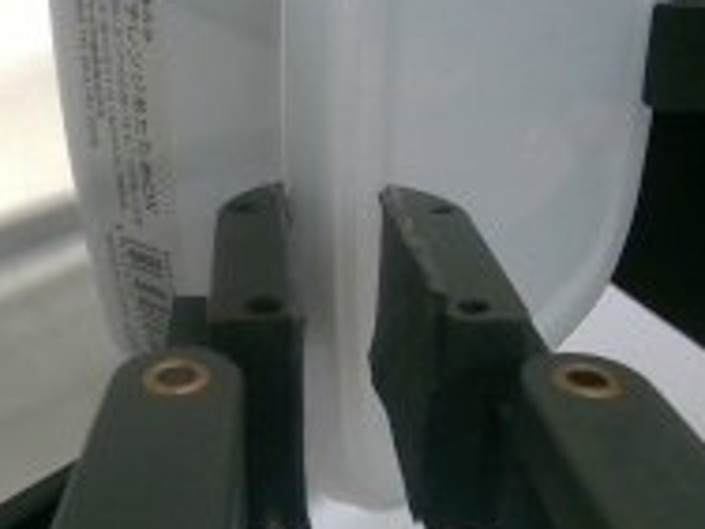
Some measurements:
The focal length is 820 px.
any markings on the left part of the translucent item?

Yes, there's dark Japanese-looking text running sideways with a barcode below it.

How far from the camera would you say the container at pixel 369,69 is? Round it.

It's roughly 12 centimeters from the lens.

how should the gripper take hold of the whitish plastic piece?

Close slowly on the raised middle part between the fingers and keep the force light, since the plastic looks thin and could flex.

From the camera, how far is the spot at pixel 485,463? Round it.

About 9 centimeters.

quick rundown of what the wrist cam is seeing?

Two dark gripper fingers are in the foreground, open on either side of the rim or seam of a translucent whitish plastic item. The item fills much of the view, with a bright, blurry area on the left and dark shapes on the right.

